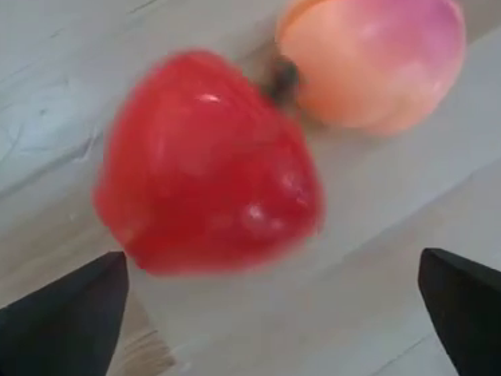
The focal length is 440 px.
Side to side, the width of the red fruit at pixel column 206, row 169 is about 6 centimeters.
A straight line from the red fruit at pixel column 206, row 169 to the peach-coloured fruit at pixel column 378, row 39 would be 6 centimeters long.
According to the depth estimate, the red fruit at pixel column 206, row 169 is 11 centimeters from the camera.
